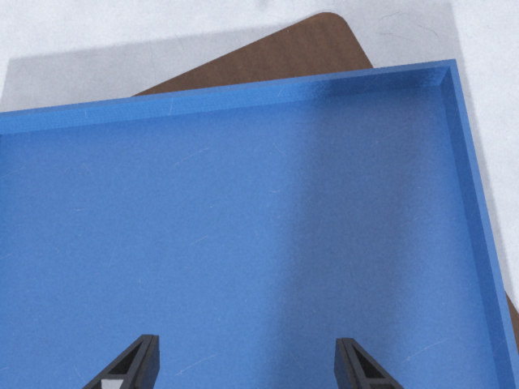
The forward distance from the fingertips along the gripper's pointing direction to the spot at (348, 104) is 15 centimetres.
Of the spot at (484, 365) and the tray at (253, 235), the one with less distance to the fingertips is the tray.
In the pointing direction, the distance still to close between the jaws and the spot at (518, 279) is 9 centimetres.
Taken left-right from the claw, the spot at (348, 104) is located 6 centimetres to the right.
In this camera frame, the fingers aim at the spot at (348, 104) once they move up.
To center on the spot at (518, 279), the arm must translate right.
